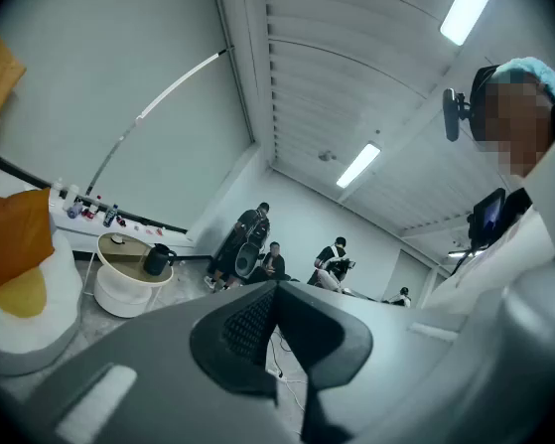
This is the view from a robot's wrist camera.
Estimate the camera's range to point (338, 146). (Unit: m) 2.17 meters
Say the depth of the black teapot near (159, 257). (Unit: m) 0.81 meters
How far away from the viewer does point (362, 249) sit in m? 3.27 meters
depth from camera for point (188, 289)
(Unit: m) 1.70 meters
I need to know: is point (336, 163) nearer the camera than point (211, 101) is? No
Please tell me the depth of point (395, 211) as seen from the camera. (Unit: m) 2.75 meters
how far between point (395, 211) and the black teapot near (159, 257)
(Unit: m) 3.86 meters
